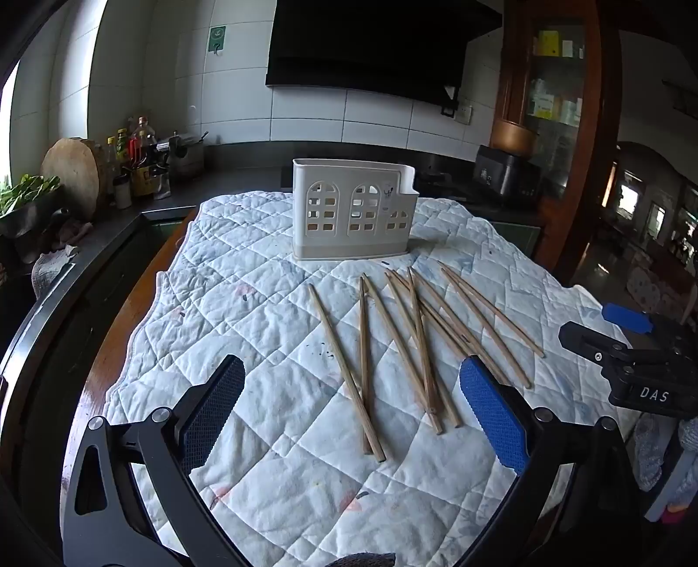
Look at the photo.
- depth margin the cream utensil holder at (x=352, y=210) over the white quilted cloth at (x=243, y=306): 7.2 cm
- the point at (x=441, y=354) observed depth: 27.0 cm
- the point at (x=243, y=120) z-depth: 95.5 cm
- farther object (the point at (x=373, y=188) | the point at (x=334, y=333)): the point at (x=373, y=188)
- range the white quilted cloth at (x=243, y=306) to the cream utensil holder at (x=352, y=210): 19.8 cm
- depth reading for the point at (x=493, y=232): 61.9 cm
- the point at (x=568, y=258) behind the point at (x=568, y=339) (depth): 83.9 cm
